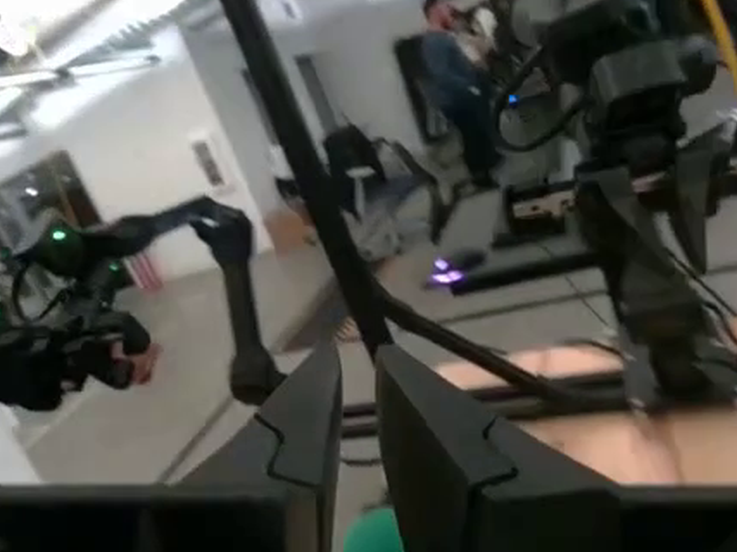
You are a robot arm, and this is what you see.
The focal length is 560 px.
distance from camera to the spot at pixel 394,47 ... 5.19 metres.
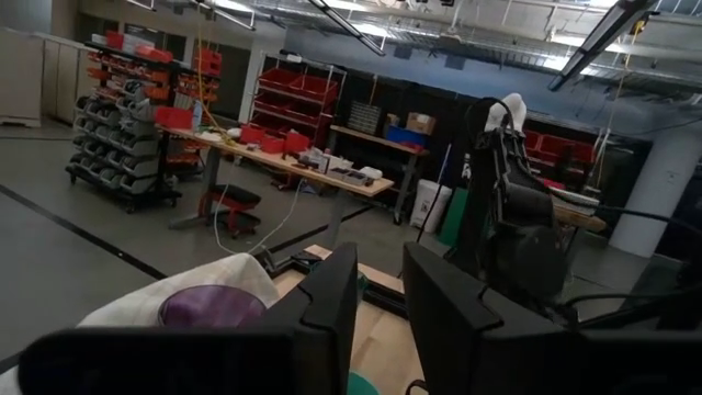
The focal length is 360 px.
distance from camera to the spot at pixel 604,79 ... 4.75 metres.
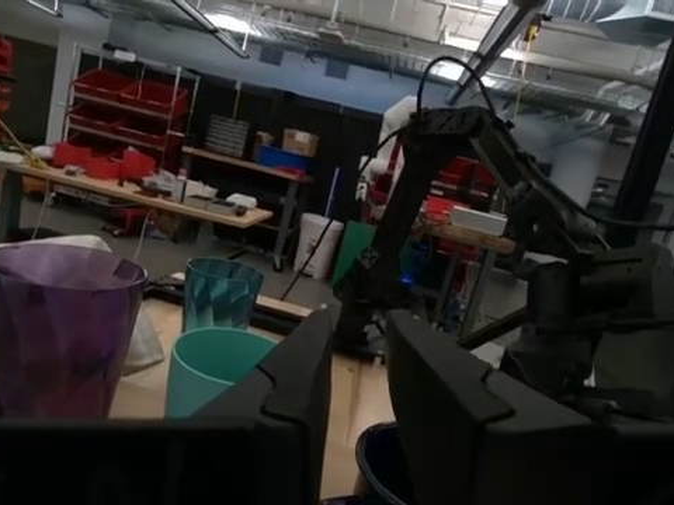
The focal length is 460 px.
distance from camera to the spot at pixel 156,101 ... 3.68 metres.
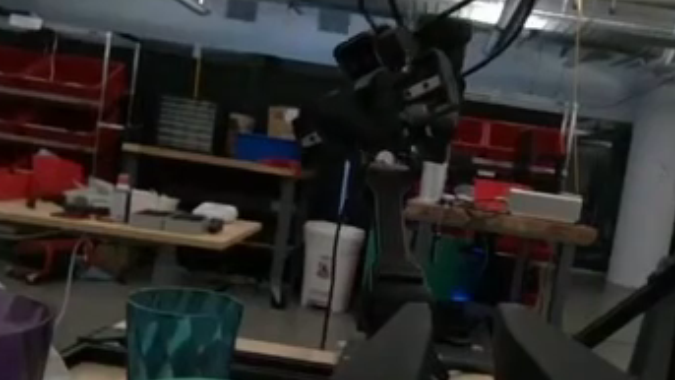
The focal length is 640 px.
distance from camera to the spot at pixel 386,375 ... 0.07 metres.
